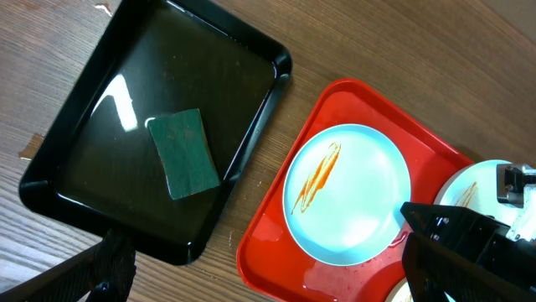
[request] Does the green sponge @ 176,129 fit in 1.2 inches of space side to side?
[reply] no
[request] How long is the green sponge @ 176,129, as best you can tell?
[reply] 3.5 inches
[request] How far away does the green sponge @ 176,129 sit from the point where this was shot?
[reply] 11.4 inches
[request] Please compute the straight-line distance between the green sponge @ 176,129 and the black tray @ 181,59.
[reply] 3.6 inches
